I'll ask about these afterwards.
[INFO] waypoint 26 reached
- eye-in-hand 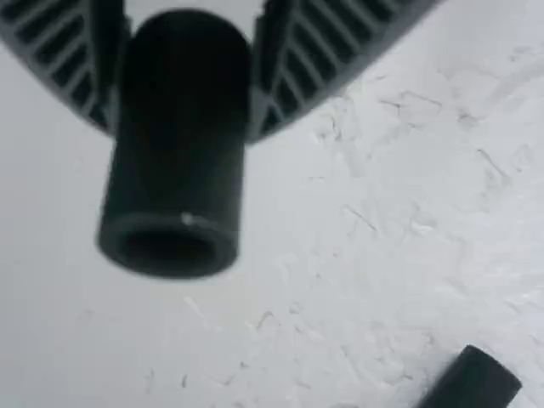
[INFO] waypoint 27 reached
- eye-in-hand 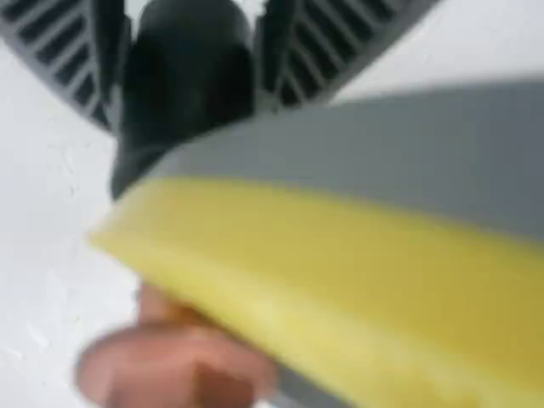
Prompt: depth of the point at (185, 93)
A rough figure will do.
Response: 3 in.

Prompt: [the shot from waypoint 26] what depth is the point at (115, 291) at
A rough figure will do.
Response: The camera is 10 in from the point at (115, 291).

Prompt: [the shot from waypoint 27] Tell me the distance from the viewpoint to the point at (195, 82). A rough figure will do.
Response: Estimated at 3 in.

